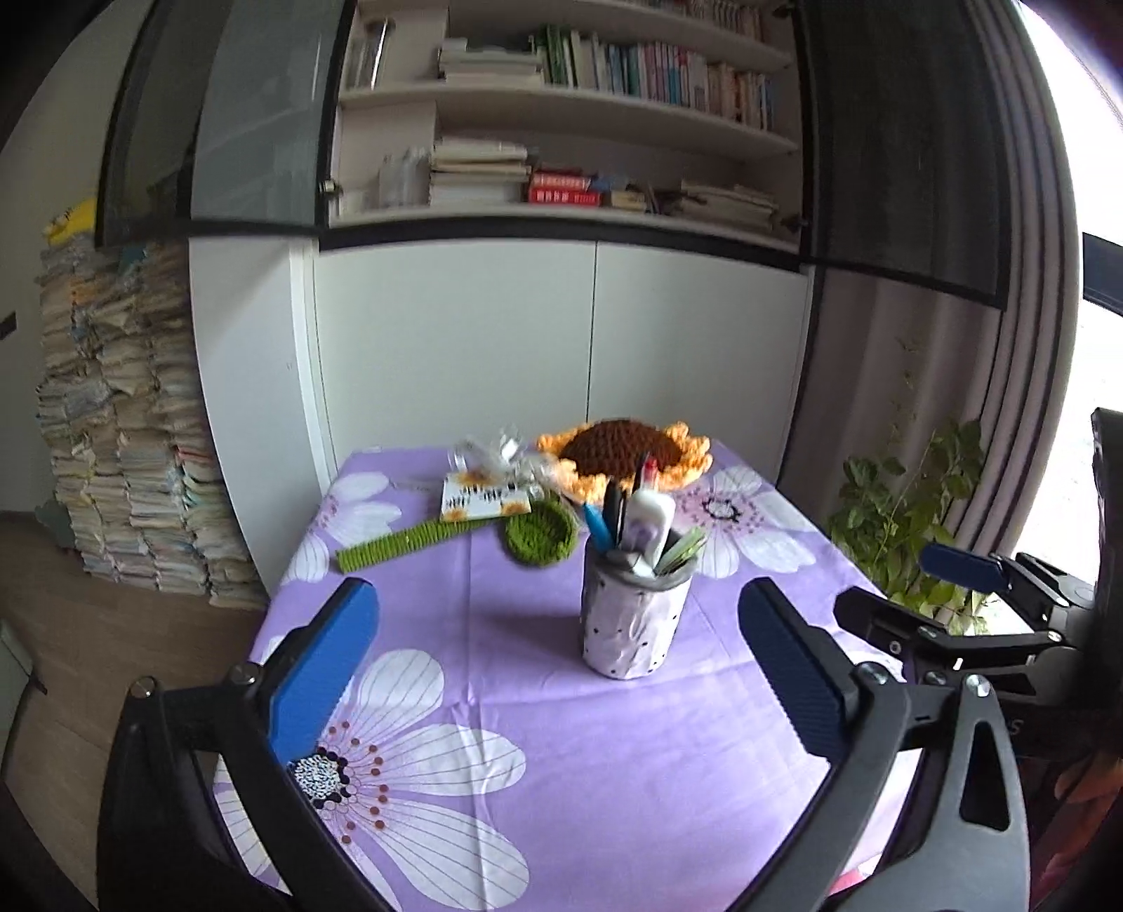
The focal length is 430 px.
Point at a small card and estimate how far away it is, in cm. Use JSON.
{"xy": [469, 495], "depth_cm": 44.9}
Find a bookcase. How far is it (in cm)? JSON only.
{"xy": [653, 144], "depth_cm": 89.5}
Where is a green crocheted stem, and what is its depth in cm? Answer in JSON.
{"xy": [427, 533], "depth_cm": 40.0}
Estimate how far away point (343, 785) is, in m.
0.179
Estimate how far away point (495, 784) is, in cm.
20.0
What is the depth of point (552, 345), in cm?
79.2
